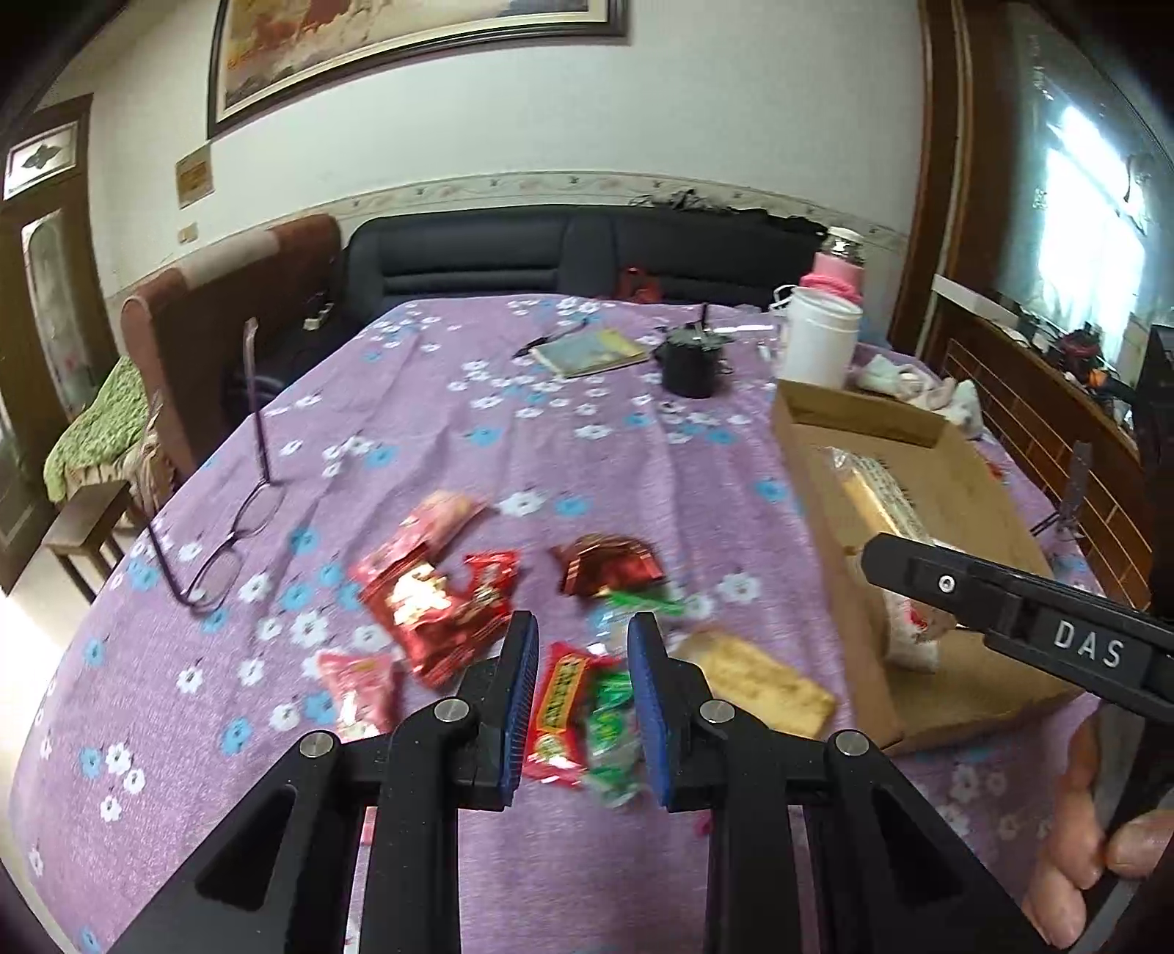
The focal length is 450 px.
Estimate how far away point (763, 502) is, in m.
0.300
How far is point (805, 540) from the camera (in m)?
0.273
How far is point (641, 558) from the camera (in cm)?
22.2
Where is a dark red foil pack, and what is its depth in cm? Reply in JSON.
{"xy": [601, 564], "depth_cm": 22.9}
